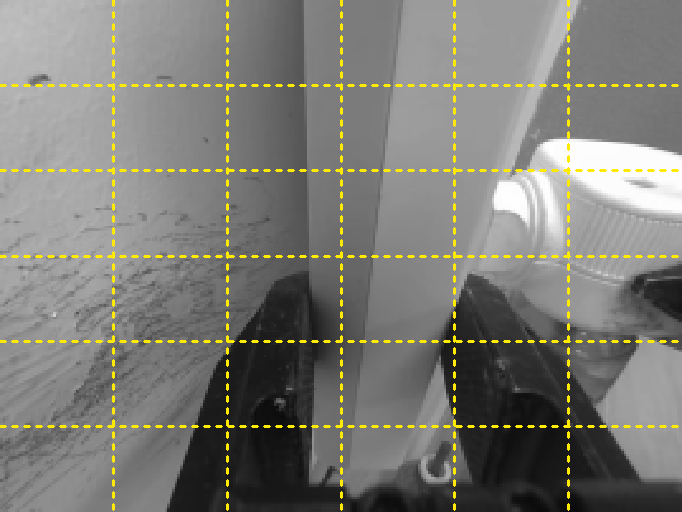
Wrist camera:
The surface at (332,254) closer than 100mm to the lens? yes
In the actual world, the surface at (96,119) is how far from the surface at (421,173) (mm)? about 48mm
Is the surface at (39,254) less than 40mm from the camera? no
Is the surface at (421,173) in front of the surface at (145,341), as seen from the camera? yes
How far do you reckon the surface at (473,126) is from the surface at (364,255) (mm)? about 25mm
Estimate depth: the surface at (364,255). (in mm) about 68mm
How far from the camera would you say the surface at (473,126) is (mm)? about 58mm
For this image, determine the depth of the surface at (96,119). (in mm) about 61mm
